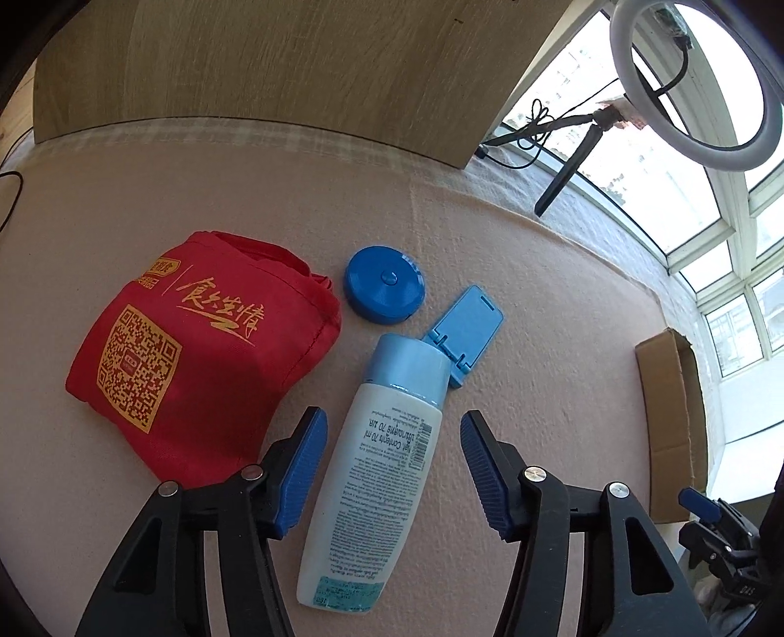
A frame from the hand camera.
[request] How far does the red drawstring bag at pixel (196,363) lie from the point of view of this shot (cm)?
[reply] 8.8 cm
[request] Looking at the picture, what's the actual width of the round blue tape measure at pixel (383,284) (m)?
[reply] 0.049 m
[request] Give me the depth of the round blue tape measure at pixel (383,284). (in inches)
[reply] 6.8 in
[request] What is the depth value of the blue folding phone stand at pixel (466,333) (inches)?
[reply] 7.7 in
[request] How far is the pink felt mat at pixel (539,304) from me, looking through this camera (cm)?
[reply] 25.1 cm
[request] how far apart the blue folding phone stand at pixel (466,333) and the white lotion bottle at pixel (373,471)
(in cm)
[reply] 11.2 cm
